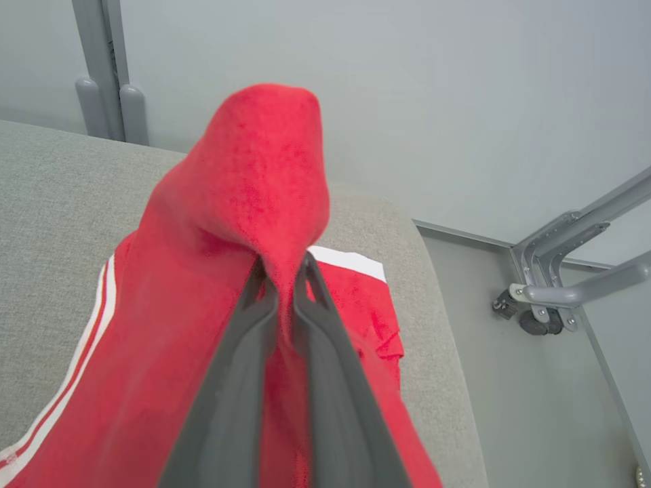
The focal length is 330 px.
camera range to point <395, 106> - 58.5 cm
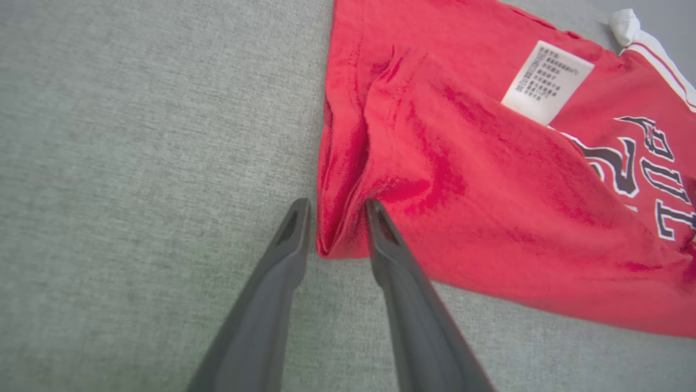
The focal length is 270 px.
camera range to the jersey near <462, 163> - 13.3 cm
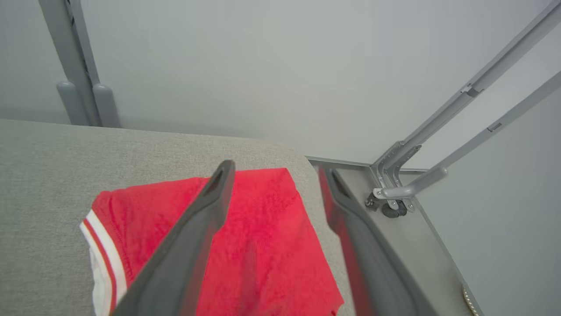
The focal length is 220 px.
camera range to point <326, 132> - 73.8 cm
